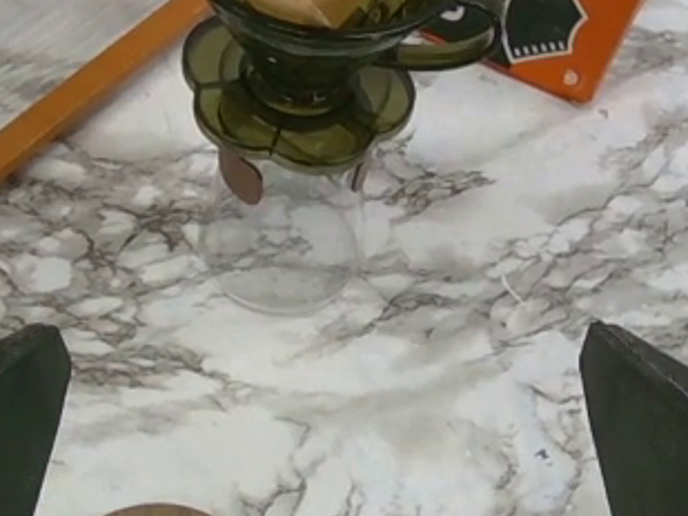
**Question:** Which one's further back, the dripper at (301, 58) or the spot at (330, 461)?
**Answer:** The spot at (330, 461)

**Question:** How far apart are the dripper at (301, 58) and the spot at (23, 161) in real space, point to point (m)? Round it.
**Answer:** 0.23 metres

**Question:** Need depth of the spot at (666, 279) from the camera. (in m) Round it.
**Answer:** 0.50 metres

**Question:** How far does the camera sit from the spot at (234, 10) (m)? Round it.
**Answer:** 0.28 metres

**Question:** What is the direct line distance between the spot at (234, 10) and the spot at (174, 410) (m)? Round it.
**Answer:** 0.22 metres

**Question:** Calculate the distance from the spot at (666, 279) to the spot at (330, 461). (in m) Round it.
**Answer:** 0.23 metres

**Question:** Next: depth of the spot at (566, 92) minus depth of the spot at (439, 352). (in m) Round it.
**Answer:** 0.10 metres

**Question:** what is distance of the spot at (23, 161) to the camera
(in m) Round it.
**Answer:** 0.47 metres

